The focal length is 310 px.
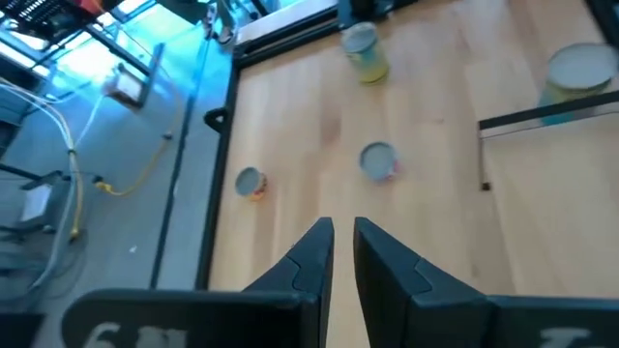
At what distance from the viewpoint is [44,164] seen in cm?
310.6

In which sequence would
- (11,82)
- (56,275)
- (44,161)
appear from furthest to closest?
(11,82) > (44,161) > (56,275)

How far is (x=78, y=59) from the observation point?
366.7 cm

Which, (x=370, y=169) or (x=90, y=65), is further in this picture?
(x=90, y=65)

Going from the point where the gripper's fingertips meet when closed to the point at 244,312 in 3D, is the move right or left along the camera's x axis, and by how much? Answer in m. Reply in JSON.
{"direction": "left", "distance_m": 0.018}

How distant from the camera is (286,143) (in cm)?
67.7

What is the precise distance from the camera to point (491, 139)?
0.339 meters

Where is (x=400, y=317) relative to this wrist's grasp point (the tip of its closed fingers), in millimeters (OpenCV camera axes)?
(8, 9, -47)

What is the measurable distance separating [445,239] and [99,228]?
2.709 metres

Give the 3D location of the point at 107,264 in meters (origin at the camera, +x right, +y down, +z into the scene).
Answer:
(-1.449, 0.619, 2.196)

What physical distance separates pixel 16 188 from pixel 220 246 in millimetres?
3484

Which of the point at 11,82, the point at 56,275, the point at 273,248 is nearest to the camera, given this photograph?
the point at 273,248

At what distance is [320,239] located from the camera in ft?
0.280

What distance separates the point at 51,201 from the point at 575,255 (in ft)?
11.403

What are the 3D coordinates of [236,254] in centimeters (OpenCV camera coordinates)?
(-15.1, 15.5, 62.2)

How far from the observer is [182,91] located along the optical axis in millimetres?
2660

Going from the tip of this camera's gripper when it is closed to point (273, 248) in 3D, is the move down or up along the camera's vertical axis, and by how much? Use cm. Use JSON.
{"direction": "down", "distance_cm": 11.6}

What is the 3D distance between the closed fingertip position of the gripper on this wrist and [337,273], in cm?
43.1

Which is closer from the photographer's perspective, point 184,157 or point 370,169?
point 370,169

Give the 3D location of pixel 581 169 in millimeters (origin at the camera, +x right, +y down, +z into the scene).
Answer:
(254, -7, 292)

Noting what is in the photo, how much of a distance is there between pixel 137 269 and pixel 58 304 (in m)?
0.819

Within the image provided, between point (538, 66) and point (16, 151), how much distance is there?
4.824 m

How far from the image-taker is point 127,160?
260.9 cm

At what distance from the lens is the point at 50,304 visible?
2.311 m

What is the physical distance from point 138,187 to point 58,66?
2.754m

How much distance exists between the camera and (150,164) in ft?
8.018

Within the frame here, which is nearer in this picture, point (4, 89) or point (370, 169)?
point (370, 169)
